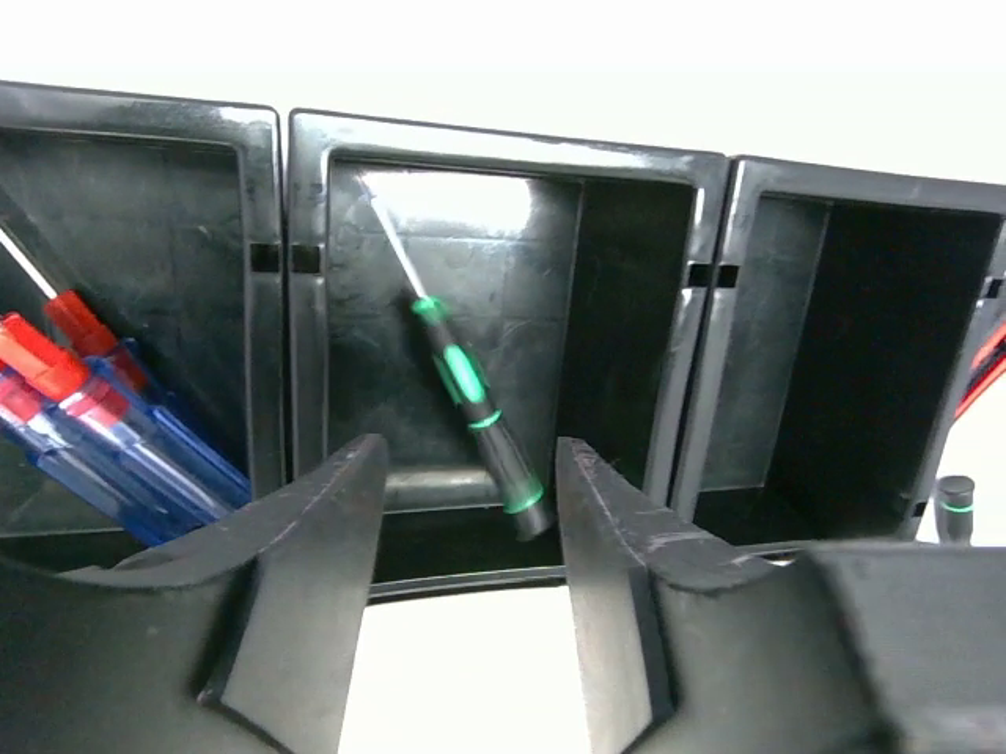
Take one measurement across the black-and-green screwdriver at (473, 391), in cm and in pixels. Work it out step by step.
Real span ≈ 14.8 cm
Edges: (380, 196), (540, 532)
Apparent span = √((540 − 380)² + (532 − 196)²) = 372 px
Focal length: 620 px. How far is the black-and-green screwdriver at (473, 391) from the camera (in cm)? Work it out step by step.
Depth = focal length × real span / apparent span = 620 × 14.8 / 372 = 24.7 cm
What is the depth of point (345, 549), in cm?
11.4
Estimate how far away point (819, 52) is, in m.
0.251
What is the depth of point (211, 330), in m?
0.224
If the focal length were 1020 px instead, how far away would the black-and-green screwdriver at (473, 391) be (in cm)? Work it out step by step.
Depth = focal length × real span / apparent span = 1020 × 14.8 / 372 = 40.6 cm
